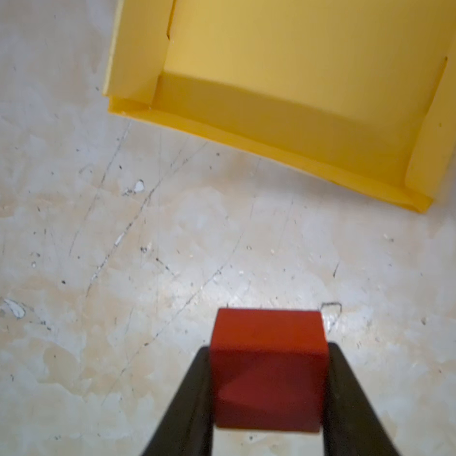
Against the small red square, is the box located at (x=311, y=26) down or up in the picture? up
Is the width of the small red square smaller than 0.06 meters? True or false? true
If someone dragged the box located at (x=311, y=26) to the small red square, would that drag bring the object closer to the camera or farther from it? closer
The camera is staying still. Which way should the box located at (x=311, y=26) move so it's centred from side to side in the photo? left
